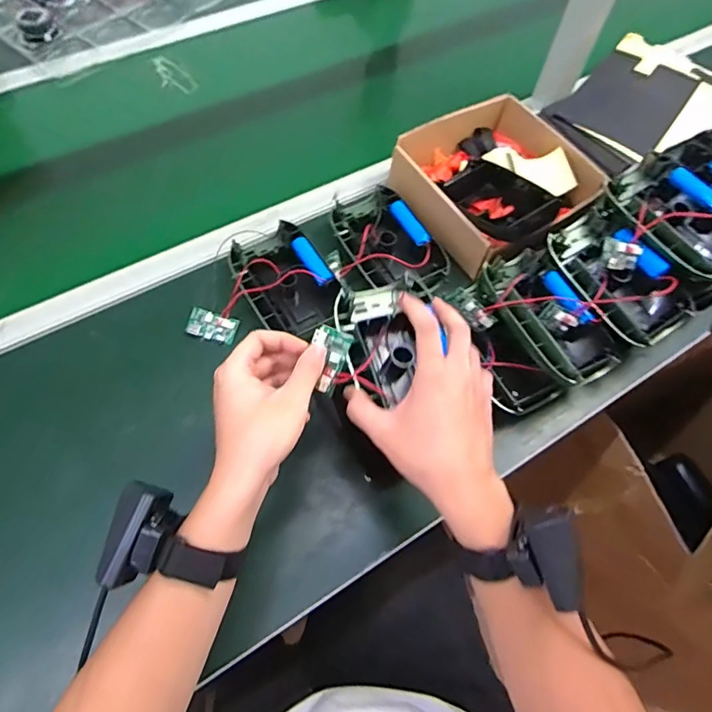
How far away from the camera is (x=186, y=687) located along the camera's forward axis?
1.183 feet

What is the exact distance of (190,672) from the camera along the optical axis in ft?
1.183

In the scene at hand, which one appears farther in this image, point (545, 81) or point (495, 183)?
point (545, 81)

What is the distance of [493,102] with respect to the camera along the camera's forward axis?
687 millimetres

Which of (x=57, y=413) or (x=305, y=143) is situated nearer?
(x=57, y=413)

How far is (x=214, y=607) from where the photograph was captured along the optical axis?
36.5 cm

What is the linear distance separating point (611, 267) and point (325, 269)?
0.311 meters

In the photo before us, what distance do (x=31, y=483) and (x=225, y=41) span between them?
0.753 m

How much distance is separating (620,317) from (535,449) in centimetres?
16.7

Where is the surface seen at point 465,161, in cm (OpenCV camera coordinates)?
(14.6, -26.0, 67.0)

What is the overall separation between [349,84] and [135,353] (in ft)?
2.027

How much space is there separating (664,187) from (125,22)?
2.858ft

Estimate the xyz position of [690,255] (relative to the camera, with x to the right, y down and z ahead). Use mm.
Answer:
(353, -106, 528)

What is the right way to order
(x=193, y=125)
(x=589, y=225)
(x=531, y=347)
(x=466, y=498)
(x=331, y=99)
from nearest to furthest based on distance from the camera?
(x=466, y=498) < (x=531, y=347) < (x=589, y=225) < (x=193, y=125) < (x=331, y=99)

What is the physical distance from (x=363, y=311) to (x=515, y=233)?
201 mm

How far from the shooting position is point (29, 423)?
509 millimetres

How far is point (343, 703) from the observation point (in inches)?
17.08

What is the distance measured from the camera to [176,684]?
35.2 centimetres

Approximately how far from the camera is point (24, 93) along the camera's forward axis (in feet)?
2.541

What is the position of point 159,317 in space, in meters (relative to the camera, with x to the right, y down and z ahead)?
(-0.224, -0.044, 0.569)

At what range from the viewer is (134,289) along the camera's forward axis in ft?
1.905

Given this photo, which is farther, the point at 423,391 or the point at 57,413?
the point at 57,413

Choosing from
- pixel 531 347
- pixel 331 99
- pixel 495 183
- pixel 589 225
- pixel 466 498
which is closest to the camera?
pixel 466 498
